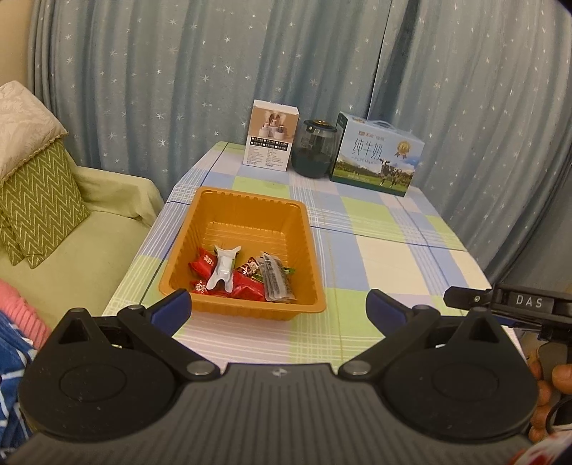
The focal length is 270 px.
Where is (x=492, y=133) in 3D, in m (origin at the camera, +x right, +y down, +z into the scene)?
(0.992, -0.436, 0.898)

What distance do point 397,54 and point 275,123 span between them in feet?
1.734

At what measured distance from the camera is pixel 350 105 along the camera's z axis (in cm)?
82.6

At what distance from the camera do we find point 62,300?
0.602 metres

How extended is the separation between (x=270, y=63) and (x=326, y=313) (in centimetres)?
83.0

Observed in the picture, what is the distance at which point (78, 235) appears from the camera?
83.2 cm

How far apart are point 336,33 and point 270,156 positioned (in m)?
0.545

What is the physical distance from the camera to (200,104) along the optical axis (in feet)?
2.976

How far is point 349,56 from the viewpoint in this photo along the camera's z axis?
0.744 m

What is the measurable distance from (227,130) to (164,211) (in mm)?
543

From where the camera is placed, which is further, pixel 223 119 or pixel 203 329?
pixel 223 119

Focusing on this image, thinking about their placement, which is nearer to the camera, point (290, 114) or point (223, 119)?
point (290, 114)

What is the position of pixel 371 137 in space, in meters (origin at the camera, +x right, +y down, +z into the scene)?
(0.278, -0.267, 0.743)

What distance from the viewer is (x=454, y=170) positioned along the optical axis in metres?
0.981

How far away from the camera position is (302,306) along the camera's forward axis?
332mm

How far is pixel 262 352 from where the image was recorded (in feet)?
1.093

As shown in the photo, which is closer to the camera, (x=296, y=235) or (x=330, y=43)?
(x=296, y=235)

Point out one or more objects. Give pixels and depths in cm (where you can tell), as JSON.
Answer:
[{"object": "white box", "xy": [270, 137], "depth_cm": 74.9}, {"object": "orange tray", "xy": [250, 205], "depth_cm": 52.8}, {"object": "blue milk carton", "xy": [376, 159], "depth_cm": 78.0}, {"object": "grey packet", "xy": [277, 281], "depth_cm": 39.2}, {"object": "zigzag cushion", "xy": [39, 200]}, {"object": "dark glass jar", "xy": [315, 148]}]
